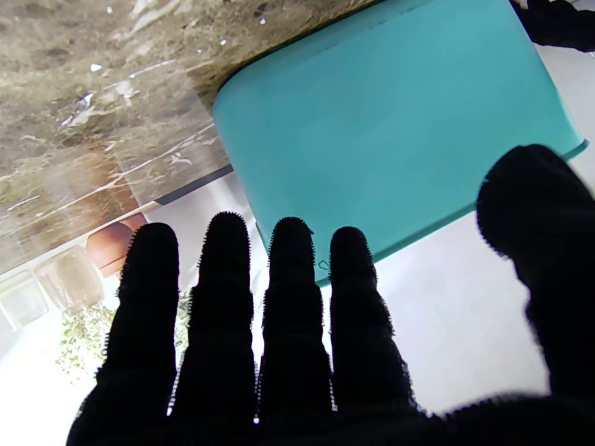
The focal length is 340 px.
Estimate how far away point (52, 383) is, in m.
0.550
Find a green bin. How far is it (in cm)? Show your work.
Location: (381, 129)
Endpoints: (247, 198), (533, 46)
Size in pixels = sqrt((533 - 247)^2 + (198 - 46)^2) = 324 px
Physical size ≈ 22.4 cm
Distance = focal length * physical size / size in pixels = 340 * 22.4 / 324 = 23.5 cm
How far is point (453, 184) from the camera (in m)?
0.214
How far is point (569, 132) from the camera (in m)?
0.227
